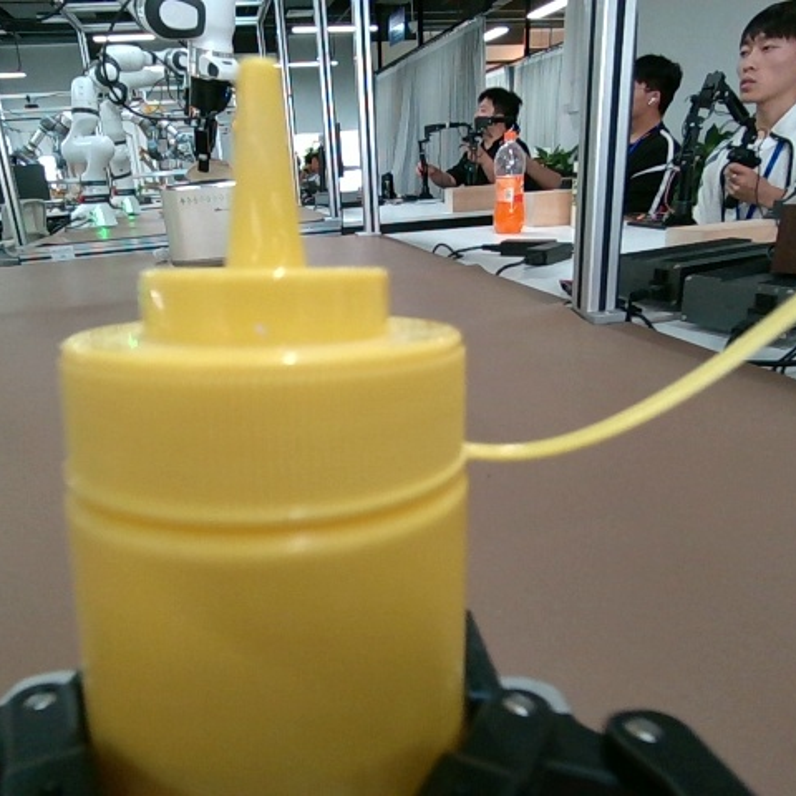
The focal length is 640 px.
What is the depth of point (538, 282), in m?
1.028
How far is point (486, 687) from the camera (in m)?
0.118
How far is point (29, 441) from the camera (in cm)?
51.1
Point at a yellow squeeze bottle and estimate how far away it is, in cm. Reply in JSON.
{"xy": [266, 476], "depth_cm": 8.2}
